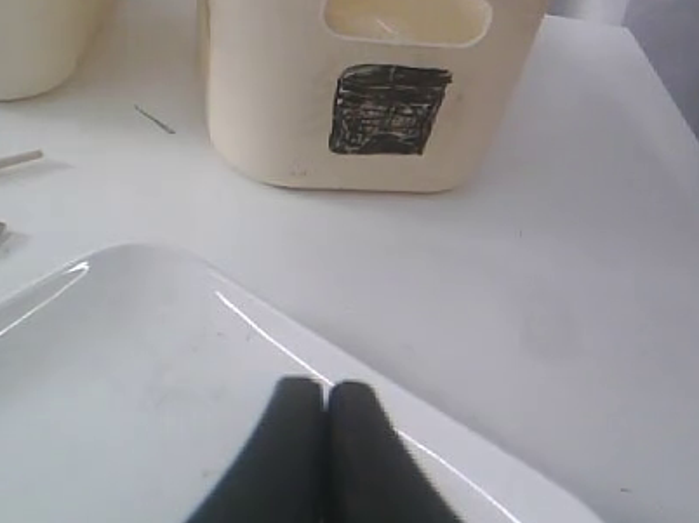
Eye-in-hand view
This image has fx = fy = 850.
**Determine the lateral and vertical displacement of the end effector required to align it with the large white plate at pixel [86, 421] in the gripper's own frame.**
In the tool frame, pointing the fingers straight at the large white plate at pixel [86, 421] calls for a shift of 8.0 centimetres left and 9.8 centimetres down.

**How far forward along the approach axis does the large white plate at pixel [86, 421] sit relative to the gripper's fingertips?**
Roughly 15.2 centimetres.

